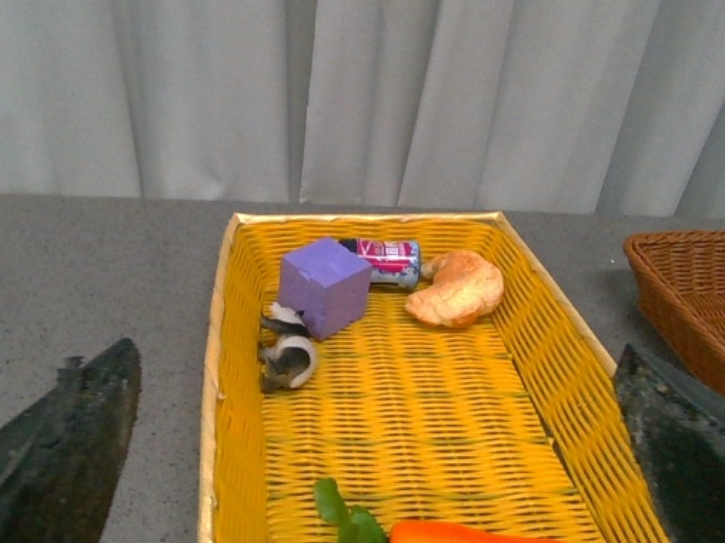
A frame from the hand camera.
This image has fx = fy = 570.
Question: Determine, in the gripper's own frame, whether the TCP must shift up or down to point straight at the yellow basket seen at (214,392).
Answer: Shift down.

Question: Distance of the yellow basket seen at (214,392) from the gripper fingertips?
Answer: Something like 28 centimetres.

